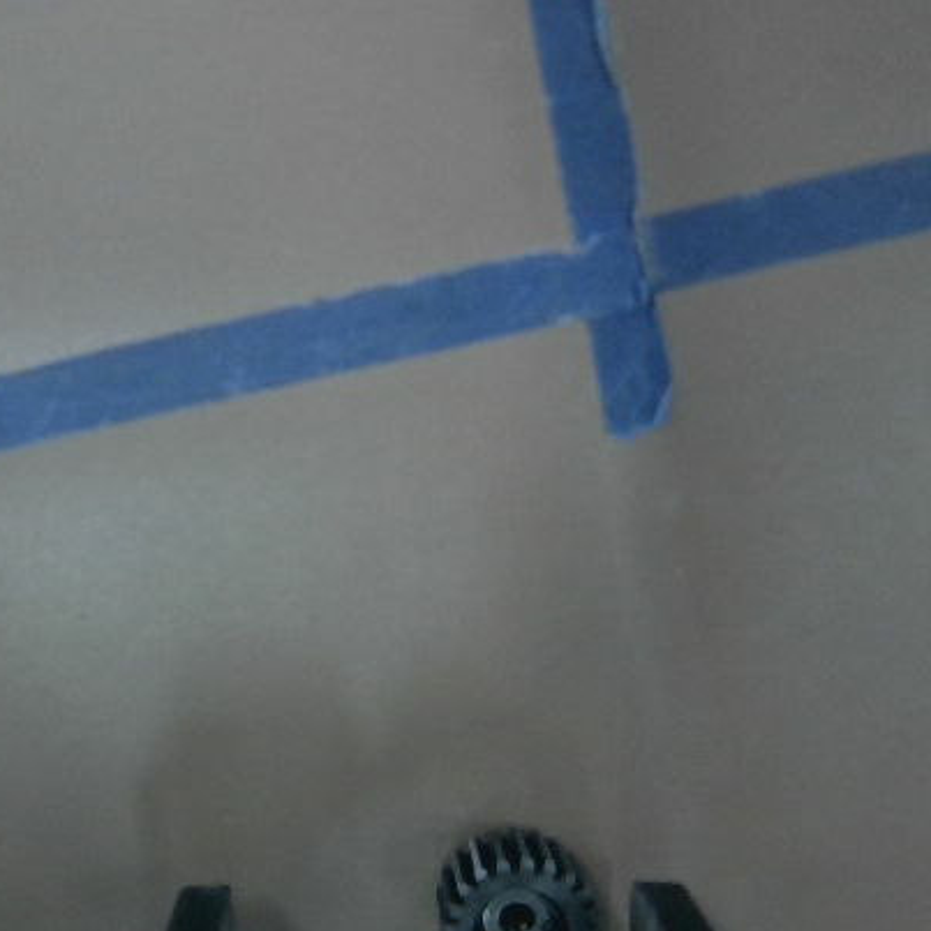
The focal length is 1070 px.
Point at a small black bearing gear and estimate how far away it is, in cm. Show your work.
Location: (516, 902)
Edge pixels: (440, 912), (597, 912)
Apparent size = 597 - 440 = 157 px
Physical size ~ 2.3 cm
Depth = focal length * physical size / apparent size = 1070 * 2.3 / 157 = 15.7 cm
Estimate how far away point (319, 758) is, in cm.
15.4
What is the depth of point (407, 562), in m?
0.149
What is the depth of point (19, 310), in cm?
14.3
